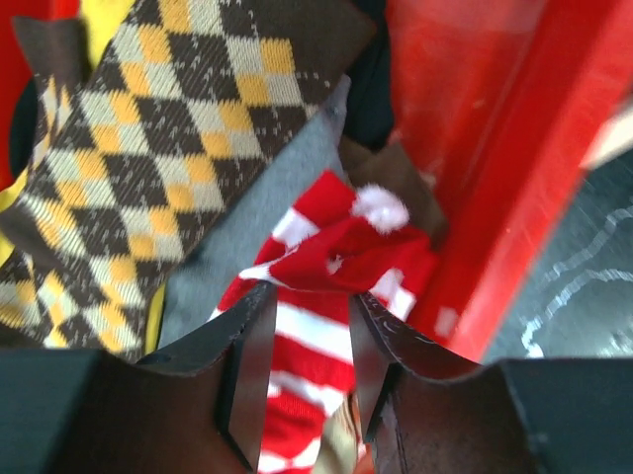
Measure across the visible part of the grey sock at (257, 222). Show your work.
Real size ≈ 13.5 cm
Opposite edges: (161, 334), (344, 124)
Size in the image = √((344 - 161)² + (334 - 124)²) = 279 px
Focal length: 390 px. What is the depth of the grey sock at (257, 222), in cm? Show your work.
Depth = focal length · real size / size in the image = 390 · 13.5 / 279 = 18.9 cm
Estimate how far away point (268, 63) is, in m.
0.146
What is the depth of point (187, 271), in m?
0.185
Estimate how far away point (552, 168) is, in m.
0.116
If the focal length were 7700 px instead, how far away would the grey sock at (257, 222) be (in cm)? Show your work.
Depth = focal length · real size / size in the image = 7700 · 13.5 / 279 = 372.6 cm
